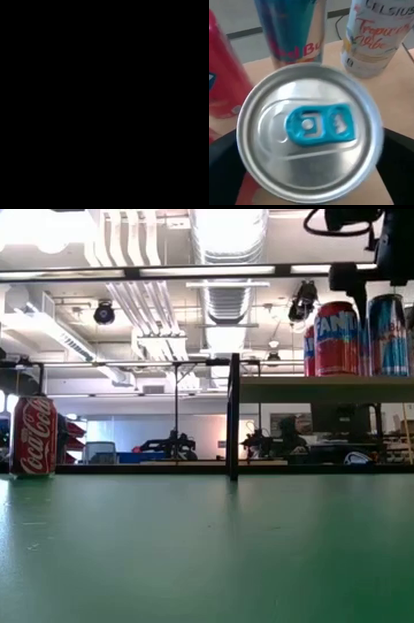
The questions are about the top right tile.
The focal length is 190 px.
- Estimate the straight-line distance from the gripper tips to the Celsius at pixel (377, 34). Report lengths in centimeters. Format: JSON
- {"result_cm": 10.9}
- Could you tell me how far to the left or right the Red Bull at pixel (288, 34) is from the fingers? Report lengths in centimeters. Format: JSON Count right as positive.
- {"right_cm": -1.6}
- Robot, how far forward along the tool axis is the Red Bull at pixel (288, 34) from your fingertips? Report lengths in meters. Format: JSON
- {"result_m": 0.045}
